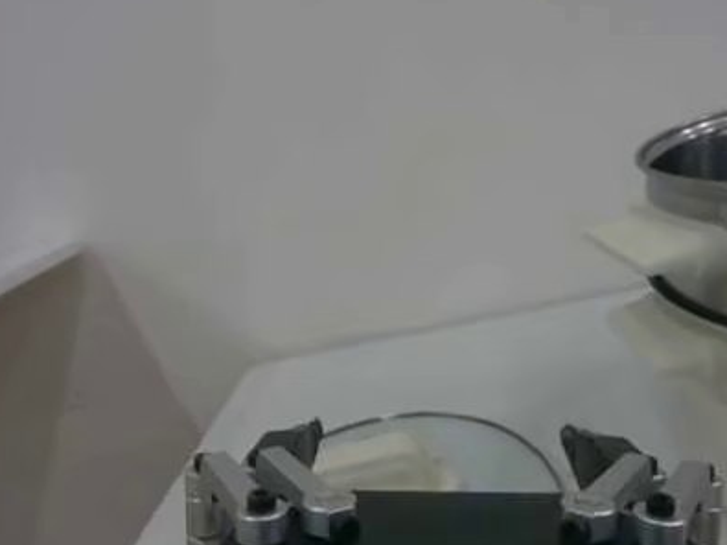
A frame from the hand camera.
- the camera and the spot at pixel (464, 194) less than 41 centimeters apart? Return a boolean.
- False
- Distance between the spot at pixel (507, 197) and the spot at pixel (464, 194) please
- 4.8 centimeters
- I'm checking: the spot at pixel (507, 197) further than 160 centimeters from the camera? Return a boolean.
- False
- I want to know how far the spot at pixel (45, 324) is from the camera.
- 83.5 centimeters
